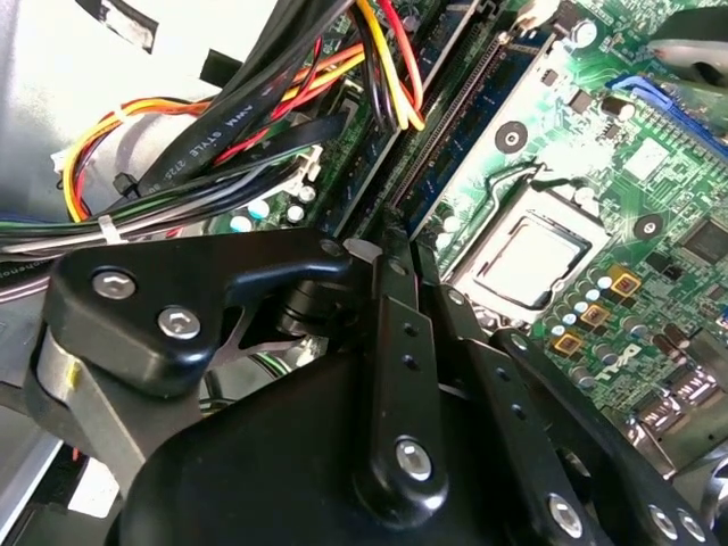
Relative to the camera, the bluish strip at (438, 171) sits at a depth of 6 in.
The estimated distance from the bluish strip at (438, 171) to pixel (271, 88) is 3 in.
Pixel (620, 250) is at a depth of 7 in.
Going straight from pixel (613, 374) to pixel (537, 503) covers 8 in.
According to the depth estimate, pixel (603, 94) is 6 in from the camera.
